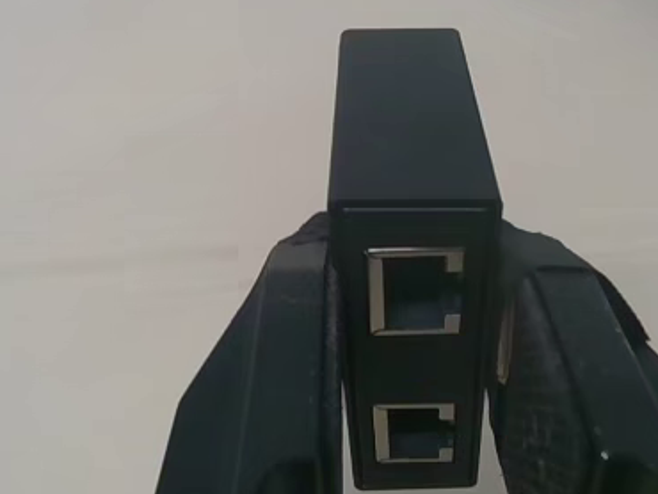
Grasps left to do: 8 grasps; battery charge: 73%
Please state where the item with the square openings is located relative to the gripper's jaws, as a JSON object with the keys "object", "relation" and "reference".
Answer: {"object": "black box", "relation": "between", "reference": "gripper jaws"}
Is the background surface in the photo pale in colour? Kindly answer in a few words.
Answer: Yes, it is pale.
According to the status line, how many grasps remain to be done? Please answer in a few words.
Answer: 8 grasps
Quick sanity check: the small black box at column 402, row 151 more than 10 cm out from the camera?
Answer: no
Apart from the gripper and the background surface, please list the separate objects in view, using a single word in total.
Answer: Box
